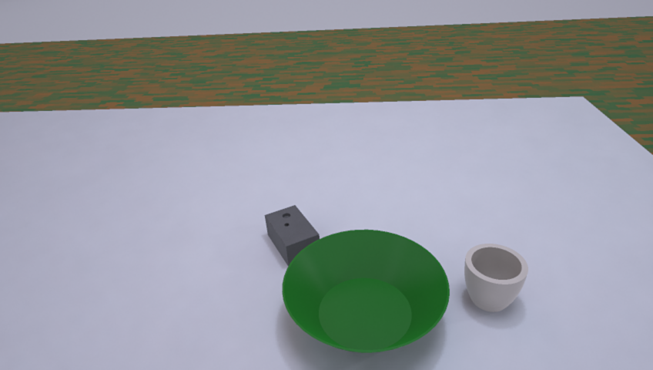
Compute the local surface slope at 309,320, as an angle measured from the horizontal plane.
Around 54°
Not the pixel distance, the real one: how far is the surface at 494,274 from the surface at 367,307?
Around 11.9 centimetres
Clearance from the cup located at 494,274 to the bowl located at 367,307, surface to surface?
Around 1.9 centimetres
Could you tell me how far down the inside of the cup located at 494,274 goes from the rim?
Around 4.0 centimetres
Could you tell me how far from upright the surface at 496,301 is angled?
Around 13°
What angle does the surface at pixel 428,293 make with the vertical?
Around 36°
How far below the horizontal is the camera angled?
Around 32°
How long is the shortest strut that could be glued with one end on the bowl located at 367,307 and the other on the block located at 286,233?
Around 2.4 centimetres
